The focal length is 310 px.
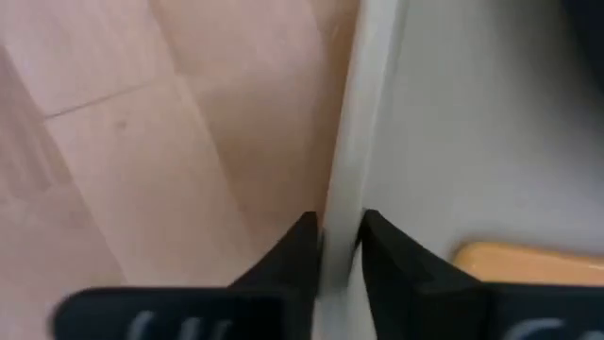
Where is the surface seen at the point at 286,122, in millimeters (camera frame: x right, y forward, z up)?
(-5, 106, 17)

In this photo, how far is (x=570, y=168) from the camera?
0.12 m

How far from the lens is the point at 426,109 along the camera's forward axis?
0.360 ft

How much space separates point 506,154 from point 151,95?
129 millimetres

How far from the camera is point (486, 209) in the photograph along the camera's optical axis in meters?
0.12

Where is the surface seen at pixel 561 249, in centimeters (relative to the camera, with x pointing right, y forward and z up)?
(10.2, 11.9, -3.1)

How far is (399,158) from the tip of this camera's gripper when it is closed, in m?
0.03

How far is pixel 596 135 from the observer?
113 mm

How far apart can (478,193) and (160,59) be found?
123 millimetres

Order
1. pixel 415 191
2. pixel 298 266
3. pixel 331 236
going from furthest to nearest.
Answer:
pixel 415 191
pixel 331 236
pixel 298 266

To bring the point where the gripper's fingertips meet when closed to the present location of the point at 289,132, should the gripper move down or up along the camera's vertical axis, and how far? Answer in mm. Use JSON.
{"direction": "up", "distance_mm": 32}

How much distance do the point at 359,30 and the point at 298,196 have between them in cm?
5.8

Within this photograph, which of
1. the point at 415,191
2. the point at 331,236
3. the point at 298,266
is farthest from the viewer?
the point at 415,191

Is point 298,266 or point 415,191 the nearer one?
point 298,266

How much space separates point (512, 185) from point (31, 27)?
0.569 ft

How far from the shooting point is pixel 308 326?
2.83 inches

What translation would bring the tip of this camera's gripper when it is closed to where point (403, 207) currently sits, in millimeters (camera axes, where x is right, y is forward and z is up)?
(27, 5, 5)

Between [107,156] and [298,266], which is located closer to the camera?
[298,266]

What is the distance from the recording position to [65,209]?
10.2 centimetres

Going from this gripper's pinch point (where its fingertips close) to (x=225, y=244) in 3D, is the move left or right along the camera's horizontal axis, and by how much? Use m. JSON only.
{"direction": "left", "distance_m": 0.038}

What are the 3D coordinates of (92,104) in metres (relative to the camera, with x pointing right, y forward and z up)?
(-0.069, 0.099, 0.022)

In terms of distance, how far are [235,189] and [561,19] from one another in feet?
0.42

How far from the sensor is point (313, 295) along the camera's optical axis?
8.1 centimetres

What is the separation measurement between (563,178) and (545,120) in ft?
0.08

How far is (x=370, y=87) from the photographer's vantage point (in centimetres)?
9.2

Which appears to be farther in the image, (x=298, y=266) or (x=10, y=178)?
(x=10, y=178)

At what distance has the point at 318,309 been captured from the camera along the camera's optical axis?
9.5 cm
